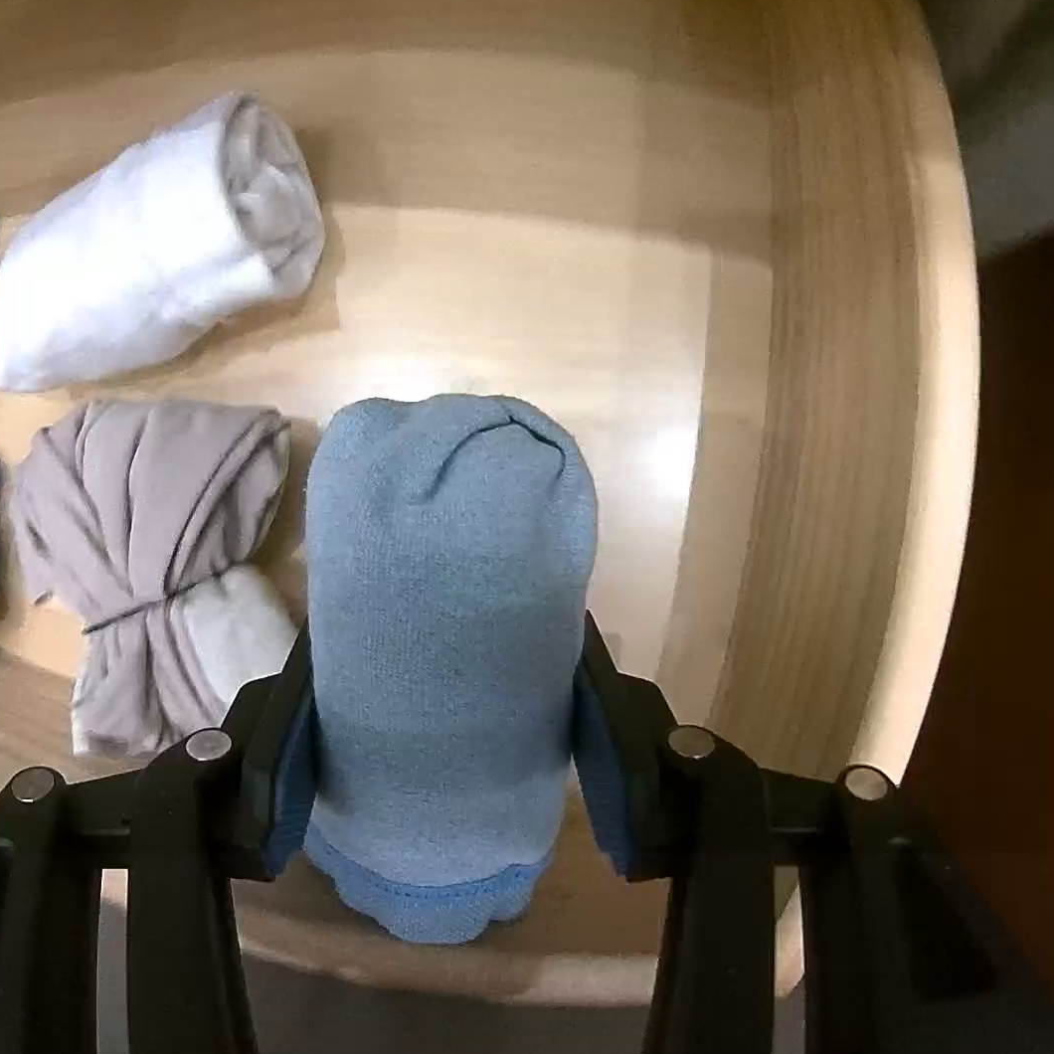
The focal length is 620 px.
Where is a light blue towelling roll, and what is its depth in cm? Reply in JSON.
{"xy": [447, 510], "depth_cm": 8.1}
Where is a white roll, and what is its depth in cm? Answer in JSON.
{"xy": [204, 224], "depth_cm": 14.3}
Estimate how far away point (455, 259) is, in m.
0.188
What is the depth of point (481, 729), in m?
0.083
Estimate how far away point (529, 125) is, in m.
0.190
